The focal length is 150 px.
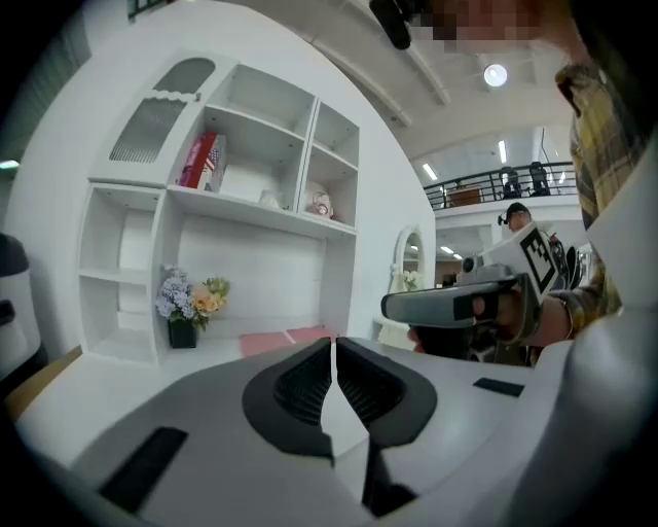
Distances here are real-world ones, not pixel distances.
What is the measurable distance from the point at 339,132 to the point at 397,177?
0.859m

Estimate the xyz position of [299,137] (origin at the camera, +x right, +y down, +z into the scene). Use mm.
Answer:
(-114, -478, 495)

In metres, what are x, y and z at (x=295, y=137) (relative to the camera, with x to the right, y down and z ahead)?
(-0.128, -0.474, 0.489)

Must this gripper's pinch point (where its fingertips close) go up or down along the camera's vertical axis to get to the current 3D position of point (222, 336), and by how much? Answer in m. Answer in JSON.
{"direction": "down", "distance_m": 0.256}

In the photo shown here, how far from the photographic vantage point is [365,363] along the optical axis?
0.242 ft

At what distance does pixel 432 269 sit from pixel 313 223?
6.174 feet

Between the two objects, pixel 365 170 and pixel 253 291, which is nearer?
pixel 253 291

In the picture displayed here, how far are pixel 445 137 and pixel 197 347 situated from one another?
5144mm

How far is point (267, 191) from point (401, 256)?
1.113m

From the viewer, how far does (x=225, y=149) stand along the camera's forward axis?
44.5 centimetres

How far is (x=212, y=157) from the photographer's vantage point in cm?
37.8

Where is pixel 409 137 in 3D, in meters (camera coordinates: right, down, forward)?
(2.171, -3.376, 3.242)

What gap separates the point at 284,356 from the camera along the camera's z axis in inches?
3.05

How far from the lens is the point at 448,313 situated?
0.101 m

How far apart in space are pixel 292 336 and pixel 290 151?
81.1cm

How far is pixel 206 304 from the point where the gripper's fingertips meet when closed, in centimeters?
44.6

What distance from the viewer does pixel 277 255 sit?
70.4 centimetres

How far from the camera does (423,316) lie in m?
0.112

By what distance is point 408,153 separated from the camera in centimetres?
339.9

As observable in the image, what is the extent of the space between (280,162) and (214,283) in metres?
0.595

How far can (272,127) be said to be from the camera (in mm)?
431

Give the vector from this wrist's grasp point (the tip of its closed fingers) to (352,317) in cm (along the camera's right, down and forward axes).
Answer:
(9.4, 19.6, 55.9)

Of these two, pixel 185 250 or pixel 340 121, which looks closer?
pixel 185 250

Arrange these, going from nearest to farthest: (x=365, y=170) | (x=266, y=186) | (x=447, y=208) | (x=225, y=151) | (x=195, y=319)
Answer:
1. (x=195, y=319)
2. (x=225, y=151)
3. (x=266, y=186)
4. (x=365, y=170)
5. (x=447, y=208)

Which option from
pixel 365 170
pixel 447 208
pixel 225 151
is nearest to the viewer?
pixel 225 151

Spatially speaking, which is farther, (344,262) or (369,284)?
(369,284)

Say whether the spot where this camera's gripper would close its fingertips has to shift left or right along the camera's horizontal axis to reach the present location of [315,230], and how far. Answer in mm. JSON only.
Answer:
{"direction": "left", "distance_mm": 69}
